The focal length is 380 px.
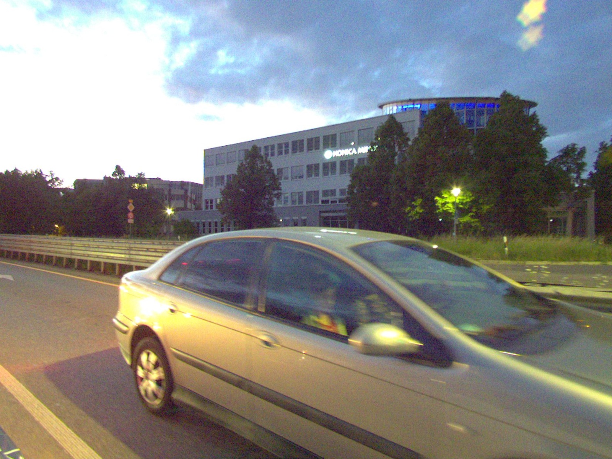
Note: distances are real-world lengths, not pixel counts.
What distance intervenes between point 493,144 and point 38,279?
31.1 m

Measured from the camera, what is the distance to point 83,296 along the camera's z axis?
823 cm

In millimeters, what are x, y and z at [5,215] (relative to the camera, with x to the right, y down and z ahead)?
(-40910, -1897, 49507)

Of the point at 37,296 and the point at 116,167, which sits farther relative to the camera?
the point at 116,167

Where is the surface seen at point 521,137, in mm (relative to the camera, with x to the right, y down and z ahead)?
(15469, -6496, 28497)

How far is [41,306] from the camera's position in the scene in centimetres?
722

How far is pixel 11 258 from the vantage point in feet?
57.7

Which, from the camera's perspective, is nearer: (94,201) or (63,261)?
(63,261)

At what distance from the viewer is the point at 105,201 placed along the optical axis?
60112mm

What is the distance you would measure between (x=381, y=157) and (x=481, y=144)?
26.2ft

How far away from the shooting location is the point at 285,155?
206 ft

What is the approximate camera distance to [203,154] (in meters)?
65.1

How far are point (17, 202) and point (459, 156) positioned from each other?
172ft

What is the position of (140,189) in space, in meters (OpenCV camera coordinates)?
(-22.46, -5.20, 50.32)

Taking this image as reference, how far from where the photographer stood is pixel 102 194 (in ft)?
207

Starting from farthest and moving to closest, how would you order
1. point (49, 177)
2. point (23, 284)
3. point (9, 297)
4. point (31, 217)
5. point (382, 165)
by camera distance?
point (49, 177) > point (31, 217) > point (382, 165) > point (23, 284) > point (9, 297)

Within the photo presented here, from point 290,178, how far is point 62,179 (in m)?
41.5

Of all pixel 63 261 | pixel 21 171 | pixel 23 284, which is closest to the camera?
pixel 23 284

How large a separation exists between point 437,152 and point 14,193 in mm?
51816

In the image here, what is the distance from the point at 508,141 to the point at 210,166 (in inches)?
1856

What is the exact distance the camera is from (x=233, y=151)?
201 ft

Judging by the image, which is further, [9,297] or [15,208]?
[15,208]

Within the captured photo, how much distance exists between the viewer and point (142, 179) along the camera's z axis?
2049 inches
